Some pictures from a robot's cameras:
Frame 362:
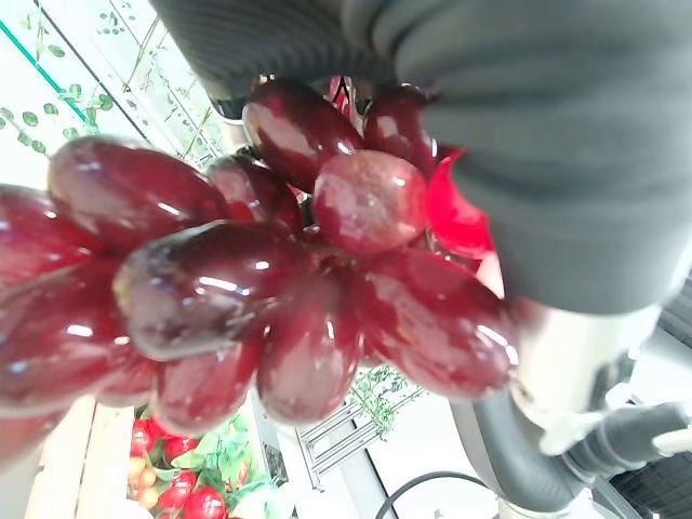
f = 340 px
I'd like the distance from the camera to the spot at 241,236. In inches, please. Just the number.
2.5

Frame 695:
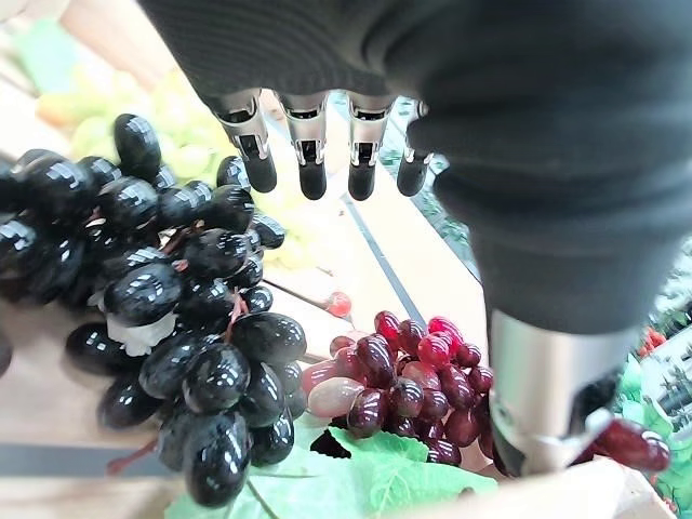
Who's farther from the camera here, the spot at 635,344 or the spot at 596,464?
spot at 596,464

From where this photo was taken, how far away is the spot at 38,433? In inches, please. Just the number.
4.4

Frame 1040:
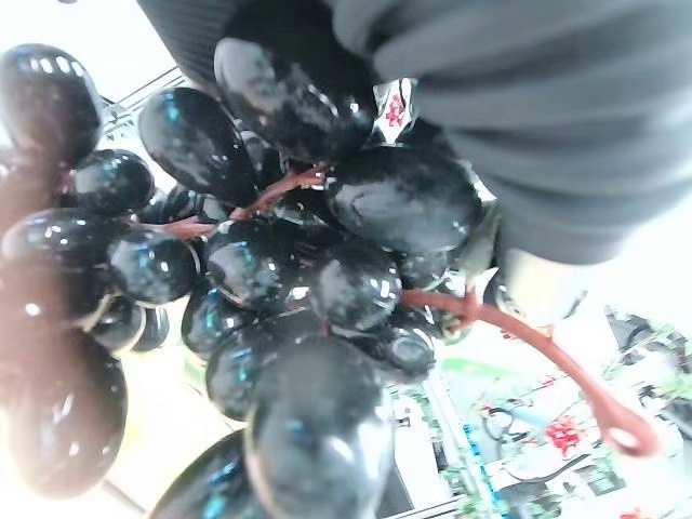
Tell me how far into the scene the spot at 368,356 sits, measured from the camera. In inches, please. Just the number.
3.5

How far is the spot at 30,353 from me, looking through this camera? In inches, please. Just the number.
3.2

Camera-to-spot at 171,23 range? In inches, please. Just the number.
2.9

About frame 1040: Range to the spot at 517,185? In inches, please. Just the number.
2.6

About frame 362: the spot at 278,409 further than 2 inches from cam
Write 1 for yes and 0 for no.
1

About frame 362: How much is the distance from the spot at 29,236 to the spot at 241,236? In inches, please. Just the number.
1.7

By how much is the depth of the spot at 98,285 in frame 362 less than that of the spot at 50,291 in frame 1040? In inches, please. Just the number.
0.8

